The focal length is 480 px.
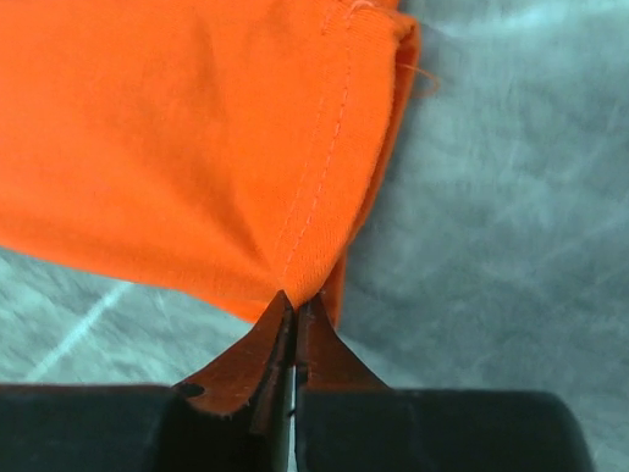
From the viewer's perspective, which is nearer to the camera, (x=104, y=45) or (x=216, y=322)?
(x=104, y=45)

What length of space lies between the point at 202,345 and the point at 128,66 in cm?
9.6

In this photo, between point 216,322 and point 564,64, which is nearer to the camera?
point 564,64

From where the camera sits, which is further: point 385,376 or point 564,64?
point 385,376

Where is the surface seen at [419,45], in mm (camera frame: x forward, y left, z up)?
(114, -25, 45)

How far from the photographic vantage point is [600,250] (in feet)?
0.40

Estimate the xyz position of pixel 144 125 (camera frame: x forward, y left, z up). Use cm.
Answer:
(13.9, 4.9, 3.2)

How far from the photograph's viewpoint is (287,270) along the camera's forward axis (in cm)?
13.9

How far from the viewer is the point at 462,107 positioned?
0.12 meters

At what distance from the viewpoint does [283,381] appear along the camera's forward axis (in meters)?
0.08

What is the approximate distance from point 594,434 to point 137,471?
157 millimetres

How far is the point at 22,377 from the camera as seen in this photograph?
0.690 feet

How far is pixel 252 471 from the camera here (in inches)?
2.27

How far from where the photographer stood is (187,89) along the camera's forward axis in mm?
133

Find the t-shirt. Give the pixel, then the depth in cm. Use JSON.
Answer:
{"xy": [136, 135], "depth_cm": 14.1}

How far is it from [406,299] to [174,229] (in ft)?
0.24

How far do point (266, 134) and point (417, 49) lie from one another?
0.148 feet

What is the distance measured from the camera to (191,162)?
140 millimetres
